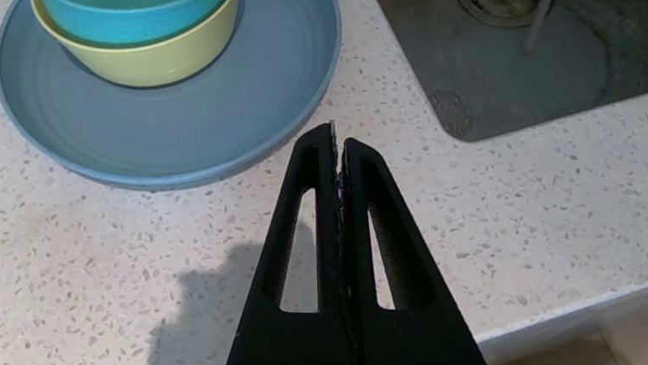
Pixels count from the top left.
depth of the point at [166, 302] approx. 26.3 centimetres
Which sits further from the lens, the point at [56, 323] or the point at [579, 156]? the point at [579, 156]
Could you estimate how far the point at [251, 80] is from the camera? approx. 31.6 centimetres
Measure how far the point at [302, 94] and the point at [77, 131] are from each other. approx. 12.5 centimetres
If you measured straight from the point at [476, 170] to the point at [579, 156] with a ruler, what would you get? approx. 5.9 centimetres
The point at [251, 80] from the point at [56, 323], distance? approx. 16.3 centimetres
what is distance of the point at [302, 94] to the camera approx. 30.7 centimetres
